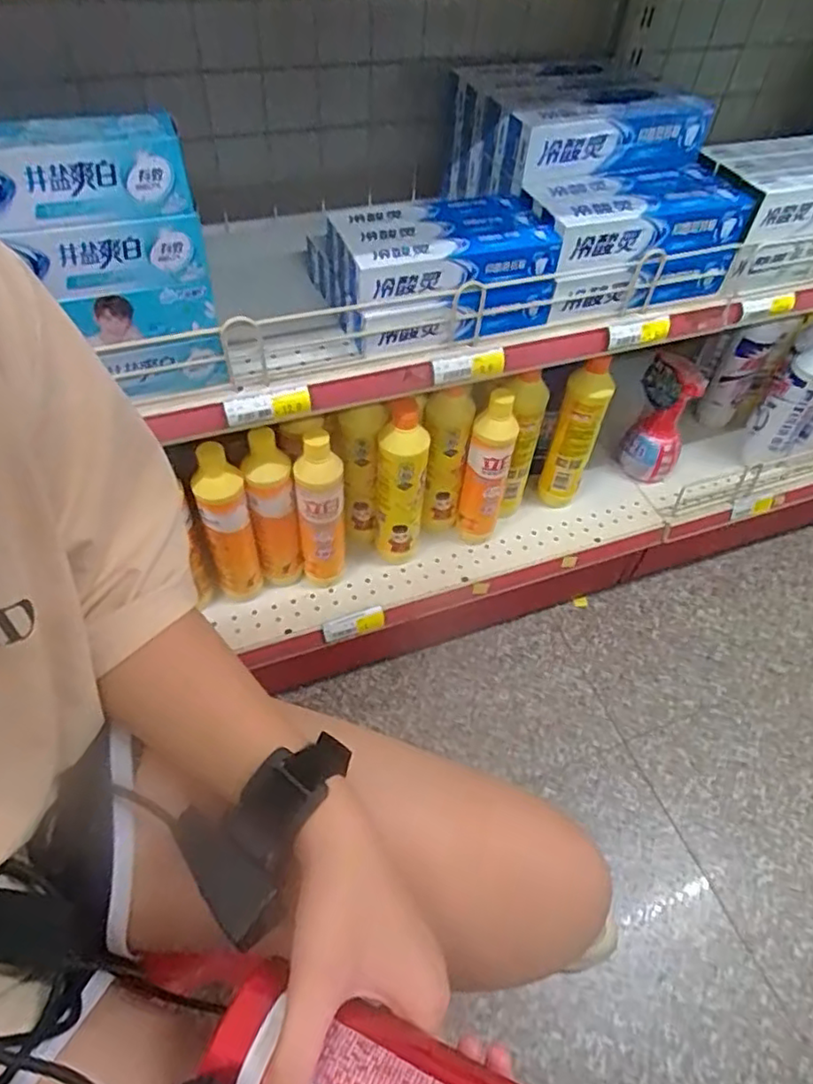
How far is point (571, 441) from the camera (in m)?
0.839
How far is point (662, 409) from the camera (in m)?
0.911
